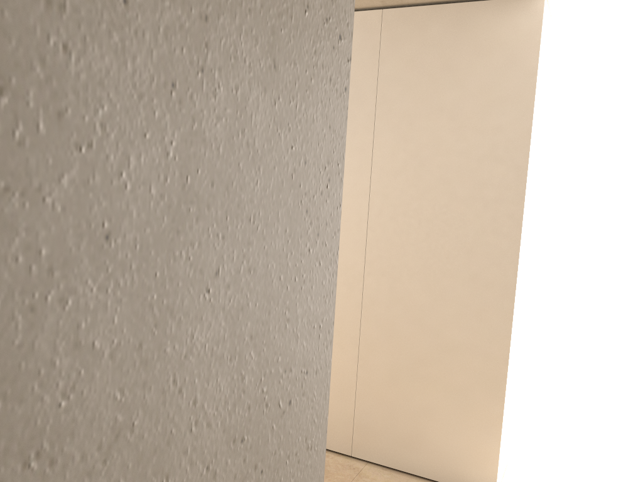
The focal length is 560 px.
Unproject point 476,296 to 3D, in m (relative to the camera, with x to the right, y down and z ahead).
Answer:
(0.78, 0.28, 2.81)

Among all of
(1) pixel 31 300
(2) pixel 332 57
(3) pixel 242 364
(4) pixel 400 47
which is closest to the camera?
(1) pixel 31 300

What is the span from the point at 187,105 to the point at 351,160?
279 cm

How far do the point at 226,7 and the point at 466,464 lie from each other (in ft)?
9.80

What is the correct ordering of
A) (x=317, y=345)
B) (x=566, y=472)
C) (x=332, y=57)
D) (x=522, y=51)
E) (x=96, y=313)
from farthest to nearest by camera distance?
(x=566, y=472), (x=522, y=51), (x=317, y=345), (x=332, y=57), (x=96, y=313)

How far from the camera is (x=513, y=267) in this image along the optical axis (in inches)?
107

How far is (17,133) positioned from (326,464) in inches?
124

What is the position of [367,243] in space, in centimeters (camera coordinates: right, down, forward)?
(25, 2, 305)

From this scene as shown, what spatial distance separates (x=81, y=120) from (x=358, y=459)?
323cm

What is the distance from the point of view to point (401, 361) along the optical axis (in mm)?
3011

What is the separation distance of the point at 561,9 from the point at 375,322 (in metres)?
1.87

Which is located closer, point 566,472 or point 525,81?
point 525,81

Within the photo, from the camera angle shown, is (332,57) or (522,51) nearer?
(332,57)

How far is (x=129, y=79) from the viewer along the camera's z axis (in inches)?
10.5

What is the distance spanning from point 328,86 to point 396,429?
2875 mm

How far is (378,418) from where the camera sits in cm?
310

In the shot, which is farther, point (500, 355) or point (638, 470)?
point (638, 470)

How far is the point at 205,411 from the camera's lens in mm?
349

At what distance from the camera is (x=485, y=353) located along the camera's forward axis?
9.22ft

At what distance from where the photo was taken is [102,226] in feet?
0.85

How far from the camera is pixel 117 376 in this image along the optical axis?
0.28 metres

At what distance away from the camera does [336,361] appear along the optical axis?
3.19 m

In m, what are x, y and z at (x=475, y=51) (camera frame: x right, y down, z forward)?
(0.76, -0.93, 2.73)
